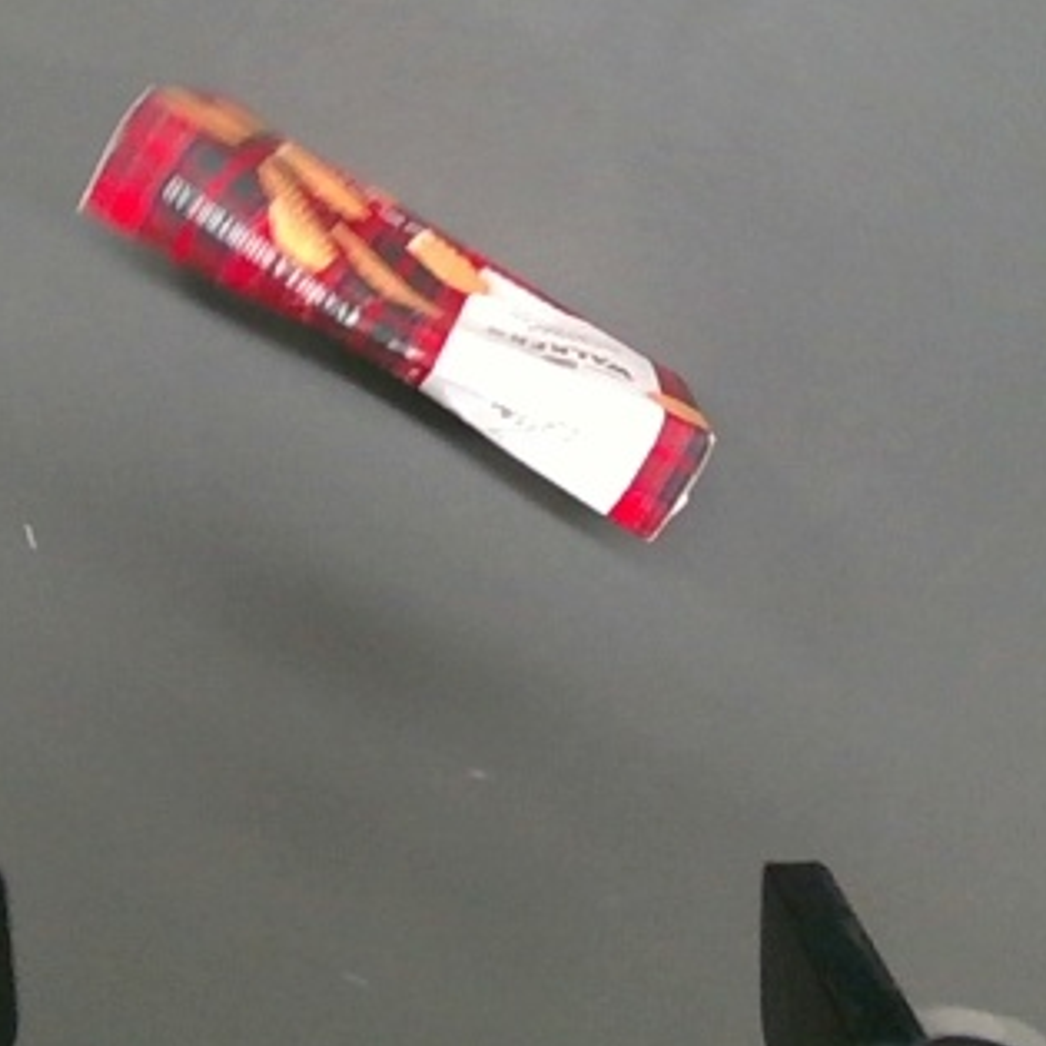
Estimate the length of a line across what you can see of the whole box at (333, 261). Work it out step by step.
Real size: about 21.5 cm
Opposite edges: (113, 132), (700, 477)
Size in pixels = sqrt((700 - 113)^2 + (477 - 132)^2) = 681 px
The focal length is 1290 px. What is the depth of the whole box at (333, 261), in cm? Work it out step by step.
Distance from the camera = focal length * real size / size in pixels = 1290 * 21.5 / 681 = 40.7 cm
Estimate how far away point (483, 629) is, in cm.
53.7
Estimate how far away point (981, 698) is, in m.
0.54
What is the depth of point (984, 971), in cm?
56.6
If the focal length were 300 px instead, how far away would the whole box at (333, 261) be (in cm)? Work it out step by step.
Distance from the camera = focal length * real size / size in pixels = 300 * 21.5 / 681 = 9.5 cm
